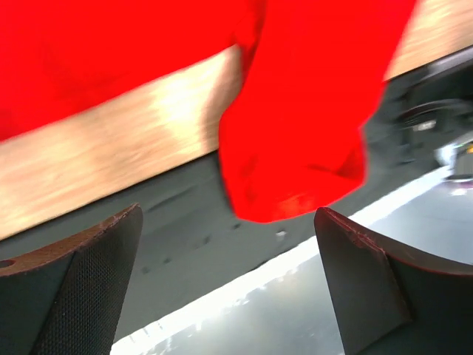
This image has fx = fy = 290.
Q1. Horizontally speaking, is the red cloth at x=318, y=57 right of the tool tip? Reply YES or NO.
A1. YES

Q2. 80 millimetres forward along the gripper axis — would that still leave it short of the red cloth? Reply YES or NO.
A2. YES

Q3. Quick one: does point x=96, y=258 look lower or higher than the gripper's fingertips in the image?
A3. lower

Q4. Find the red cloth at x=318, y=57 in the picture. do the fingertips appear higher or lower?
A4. lower

